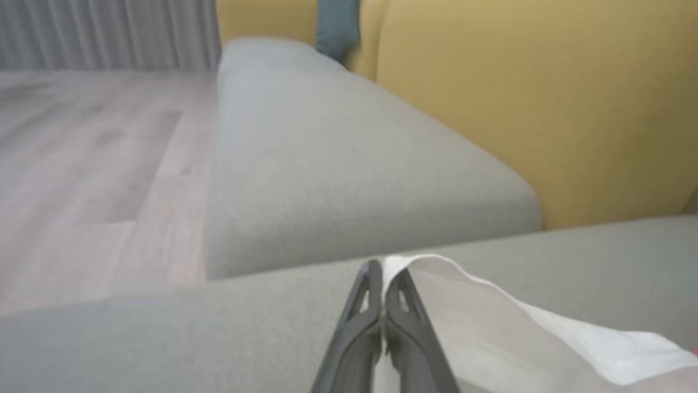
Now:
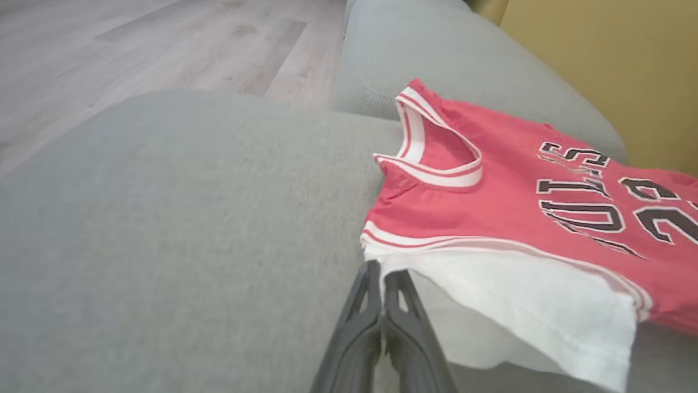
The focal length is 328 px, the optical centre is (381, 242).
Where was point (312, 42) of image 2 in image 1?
[191, 131]
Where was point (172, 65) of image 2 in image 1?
[20, 204]
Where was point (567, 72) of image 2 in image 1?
[454, 119]
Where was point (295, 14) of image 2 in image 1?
[167, 104]
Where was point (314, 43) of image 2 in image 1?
[193, 132]
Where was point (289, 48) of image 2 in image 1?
[164, 145]
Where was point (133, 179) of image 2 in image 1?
out of view
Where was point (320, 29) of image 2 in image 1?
[198, 114]
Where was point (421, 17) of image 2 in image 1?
[292, 98]
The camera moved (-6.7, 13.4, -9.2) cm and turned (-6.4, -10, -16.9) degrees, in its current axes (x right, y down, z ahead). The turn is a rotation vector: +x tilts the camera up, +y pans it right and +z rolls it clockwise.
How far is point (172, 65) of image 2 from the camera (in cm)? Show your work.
Same point in image 1: (20, 204)
Lens distortion: too large to triangulate
Depth by eye ~ 118.8 cm
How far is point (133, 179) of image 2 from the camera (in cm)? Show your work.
Same point in image 1: out of view, so can't triangulate
Depth by eye ~ 22.0 cm
